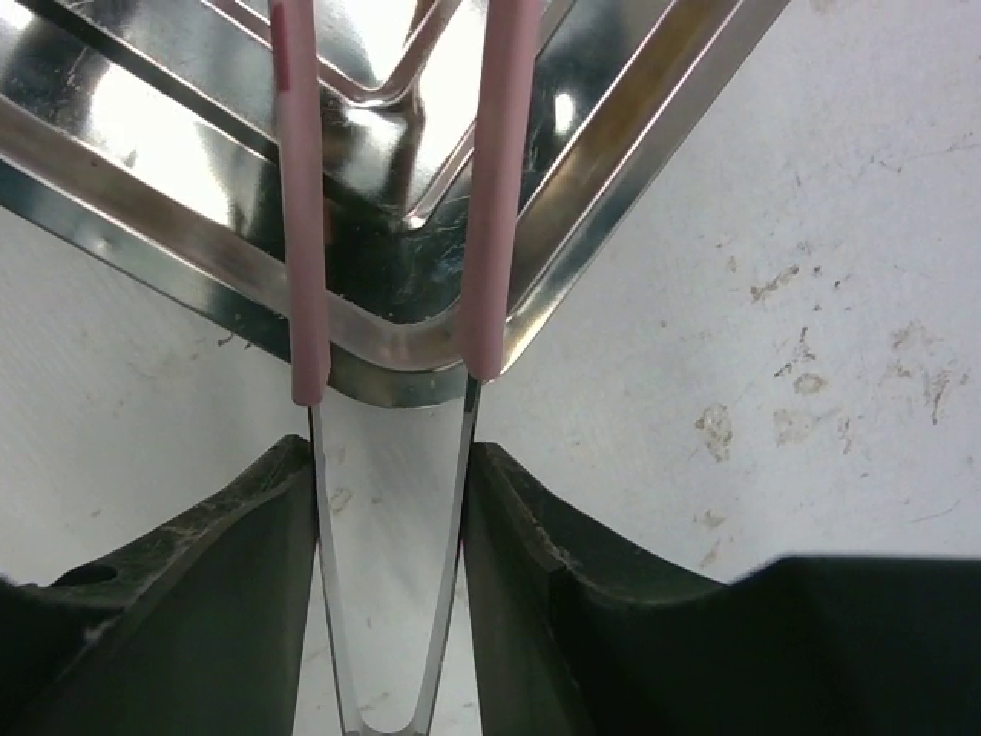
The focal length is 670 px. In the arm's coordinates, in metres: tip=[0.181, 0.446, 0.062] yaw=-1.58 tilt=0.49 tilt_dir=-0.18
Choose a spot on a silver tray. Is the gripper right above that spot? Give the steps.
Silver tray: at (83, 106)
Going straight down, the gripper lands at: (377, 379)
Error right in the image ≈ -0.069 m
Error up in the image ≈ 0.071 m
Image right, in the arm's axes = (cos(yaw), sin(yaw)) = (cos(-1.58), sin(-1.58)) = (-0.009, -1.000)
Image up, in the arm's axes = (-sin(yaw), cos(yaw)) = (1.000, -0.009)
Move = error right · image right + error up · image up = -0.069 · (-0.009, -1.000) + 0.071 · (1.000, -0.009) = (0.072, 0.068) m
New position = tip + move = (0.181, 0.446) + (0.072, 0.068) = (0.253, 0.514) m
Distance to move = √(0.072² + 0.068²) = 0.099 m
Lined up (within 0.02 m)? 0.099 ≥ 0.02, so no
